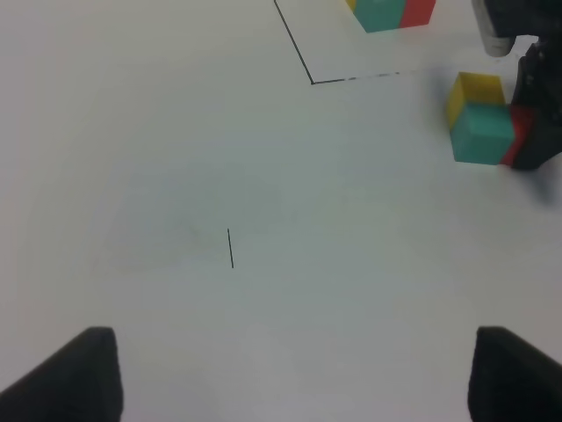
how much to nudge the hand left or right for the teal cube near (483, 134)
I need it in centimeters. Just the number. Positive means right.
16.9
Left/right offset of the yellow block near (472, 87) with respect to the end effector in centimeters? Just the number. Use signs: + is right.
17.0
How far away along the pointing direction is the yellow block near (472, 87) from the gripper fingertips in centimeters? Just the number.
39.4
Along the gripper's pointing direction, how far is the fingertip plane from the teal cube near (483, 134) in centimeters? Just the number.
35.0
